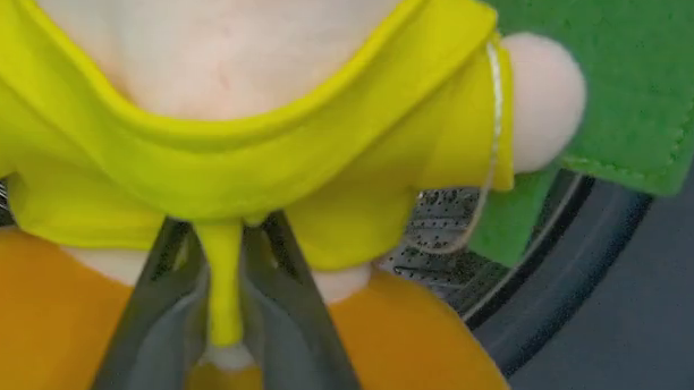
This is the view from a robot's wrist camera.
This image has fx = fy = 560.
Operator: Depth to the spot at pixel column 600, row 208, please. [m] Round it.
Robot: 0.19 meters
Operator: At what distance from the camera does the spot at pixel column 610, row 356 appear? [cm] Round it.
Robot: 19 centimeters
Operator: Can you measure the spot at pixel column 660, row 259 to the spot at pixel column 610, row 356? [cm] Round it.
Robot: 3 centimeters
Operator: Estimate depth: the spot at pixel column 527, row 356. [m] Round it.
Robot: 0.21 meters
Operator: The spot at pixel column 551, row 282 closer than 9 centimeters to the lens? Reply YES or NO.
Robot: NO
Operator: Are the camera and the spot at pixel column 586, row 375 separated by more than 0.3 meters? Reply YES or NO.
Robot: NO
